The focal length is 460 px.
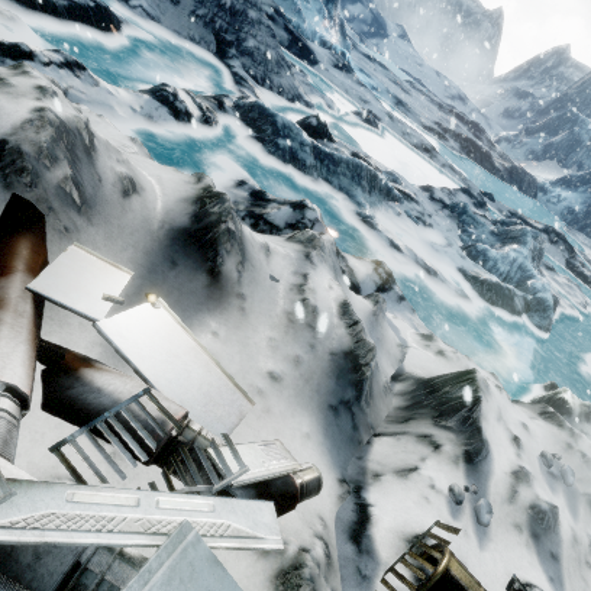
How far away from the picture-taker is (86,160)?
3.18 meters

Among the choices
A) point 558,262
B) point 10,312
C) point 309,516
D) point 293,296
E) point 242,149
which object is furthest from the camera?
point 558,262

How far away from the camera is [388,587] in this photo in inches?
80.6

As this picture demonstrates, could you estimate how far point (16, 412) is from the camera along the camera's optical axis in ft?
5.66

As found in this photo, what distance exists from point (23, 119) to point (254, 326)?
1.82 metres

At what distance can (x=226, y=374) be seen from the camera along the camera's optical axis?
257 cm

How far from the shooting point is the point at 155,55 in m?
10.1

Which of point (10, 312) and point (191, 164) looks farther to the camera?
point (191, 164)

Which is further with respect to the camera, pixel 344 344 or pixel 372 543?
pixel 344 344

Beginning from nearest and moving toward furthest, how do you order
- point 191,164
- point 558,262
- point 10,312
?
1. point 10,312
2. point 191,164
3. point 558,262

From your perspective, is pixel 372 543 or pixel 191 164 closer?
pixel 372 543

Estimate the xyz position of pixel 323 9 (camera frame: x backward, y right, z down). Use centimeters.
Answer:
(-2603, 164, -1519)

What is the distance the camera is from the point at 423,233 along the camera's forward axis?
418 inches

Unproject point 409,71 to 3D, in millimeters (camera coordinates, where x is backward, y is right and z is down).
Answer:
(-68135, 16597, -31834)

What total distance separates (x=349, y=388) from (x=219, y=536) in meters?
1.89

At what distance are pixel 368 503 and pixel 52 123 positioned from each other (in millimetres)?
2925

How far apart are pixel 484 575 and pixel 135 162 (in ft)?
12.1

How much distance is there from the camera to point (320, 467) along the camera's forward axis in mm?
2701

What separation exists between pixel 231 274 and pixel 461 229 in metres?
10.2

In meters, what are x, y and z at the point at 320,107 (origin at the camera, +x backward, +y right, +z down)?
(-14.99, 0.86, -5.81)

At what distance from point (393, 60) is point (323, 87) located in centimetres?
5682

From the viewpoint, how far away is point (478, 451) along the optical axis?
3.06 m

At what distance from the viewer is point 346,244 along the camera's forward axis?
830 cm
